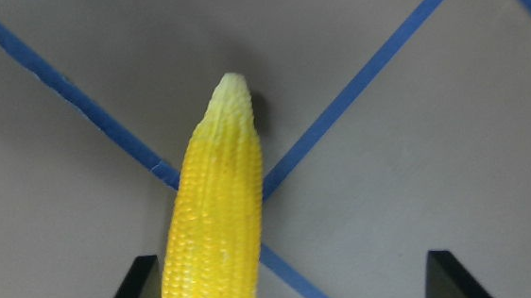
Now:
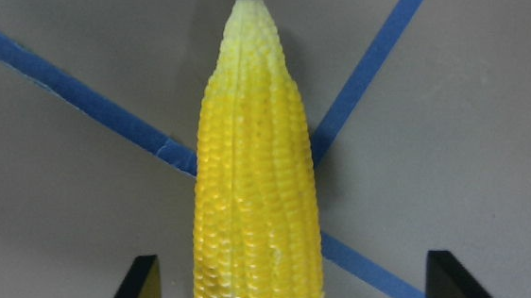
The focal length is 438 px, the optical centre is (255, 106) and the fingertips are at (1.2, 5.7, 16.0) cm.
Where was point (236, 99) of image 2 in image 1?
[213, 144]
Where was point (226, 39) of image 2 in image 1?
[213, 100]
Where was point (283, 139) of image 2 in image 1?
[242, 177]
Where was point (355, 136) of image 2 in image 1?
[302, 177]
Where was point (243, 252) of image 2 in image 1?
[201, 251]
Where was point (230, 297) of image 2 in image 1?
[187, 280]
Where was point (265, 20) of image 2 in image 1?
[243, 91]
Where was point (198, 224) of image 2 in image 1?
[173, 227]
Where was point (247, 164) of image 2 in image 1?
[213, 191]
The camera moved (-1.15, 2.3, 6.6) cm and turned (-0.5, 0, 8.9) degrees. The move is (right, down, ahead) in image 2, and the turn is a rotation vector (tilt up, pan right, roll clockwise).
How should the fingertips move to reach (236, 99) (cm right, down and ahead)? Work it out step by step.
Same point in image 1: (213, 144)
Lens distortion: small
With the camera's turn undone = (213, 144) rotated by (0.5, 0, -8.9) degrees = (219, 146)
Parallax in y = 146 - 99 = 47 px
Pixels from centre = 146 - 106 = 40 px
Depth = (focal length × move down - pixels from centre × move ahead) / parallax = (438 × 2.3 - 40 × 6.6) / 47 = (1007.4 - 264) / 47 = 743.4 / 47 = 15.8 cm
Right of the camera = (x - centre x) × depth / focal length = (236 - 255) × 15.8 / 438 = -0.7 cm
Down from the camera = (y - centre y) × depth / focal length = (99 - 106) × 15.8 / 438 = -0.3 cm
From the fingertips = (right, down, depth) - fingertips = (-0.7, -0.3, 15.8) - (1.2, 5.7, 16.0) = (-1.9, -6.0, -0.2) cm
If I closed now, would that point be between the fingertips? no
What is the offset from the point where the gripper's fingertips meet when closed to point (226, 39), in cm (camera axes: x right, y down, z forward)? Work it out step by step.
Same point in image 1: (213, 100)
Lens distortion: small
With the camera's turn undone = (213, 100) rotated by (0.5, 0, -8.9) degrees = (212, 103)
Parallax in y = 103 - 39 = 64 px
Pixels from centre = 103 - 106 = -3 px
Depth = (focal length × move down - pixels from centre × move ahead) / parallax = (438 × 2.3 - (-3) × 6.6) / 64 = (1007.4 - (-19.8)) / 64 = 1027.2 / 64 = 16.1 cm
Right of the camera = (x - centre x) × depth / focal length = (226 - 255) × 16.1 / 438 = -1.1 cm
Down from the camera = (y - centre y) × depth / focal length = (39 - 106) × 16.1 / 438 = -2.5 cm
From the fingertips = (right, down, depth) - fingertips = (-1.1, -2.5, 16.1) - (1.2, 5.7, 16.0) = (-2.3, -8.2, 0.1) cm
If I closed now, would that point be between the fingertips? no
